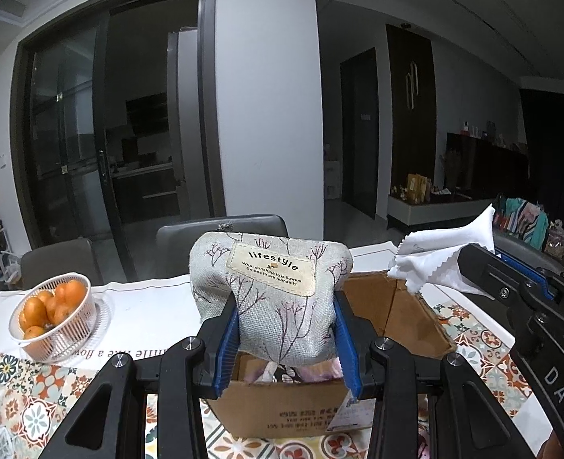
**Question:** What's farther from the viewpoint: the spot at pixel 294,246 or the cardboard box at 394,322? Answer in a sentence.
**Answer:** As for the spot at pixel 294,246 and the cardboard box at 394,322, the farther away is the cardboard box at 394,322.

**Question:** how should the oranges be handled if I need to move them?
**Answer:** gently, without squeezing hard

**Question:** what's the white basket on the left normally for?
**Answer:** holding fruit

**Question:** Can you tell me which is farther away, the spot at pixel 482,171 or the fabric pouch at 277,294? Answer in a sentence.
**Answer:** Comparing the spot at pixel 482,171 with the fabric pouch at 277,294, the object at greater depth is the spot at pixel 482,171.

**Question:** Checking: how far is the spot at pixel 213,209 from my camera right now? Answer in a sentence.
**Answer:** The spot at pixel 213,209 sits 139.1 centimeters from the camera.

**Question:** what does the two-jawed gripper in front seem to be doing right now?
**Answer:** moving a fabric item into or out of a box

